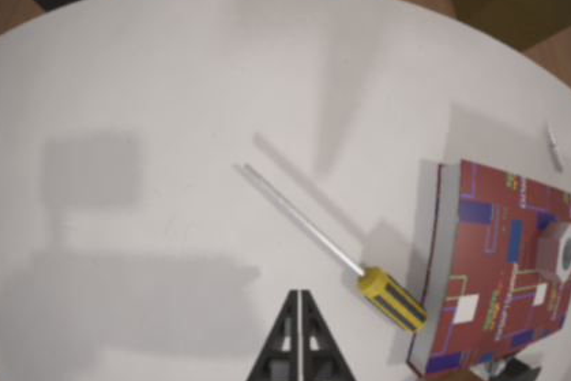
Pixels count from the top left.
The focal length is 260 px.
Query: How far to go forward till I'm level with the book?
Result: 1.9 cm
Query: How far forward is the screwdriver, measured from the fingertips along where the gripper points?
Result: 1.9 cm
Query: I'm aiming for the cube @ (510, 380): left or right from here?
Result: right
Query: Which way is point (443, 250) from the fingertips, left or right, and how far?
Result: 8.3 cm to the right
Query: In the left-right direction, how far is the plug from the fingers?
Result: 23.9 cm to the right
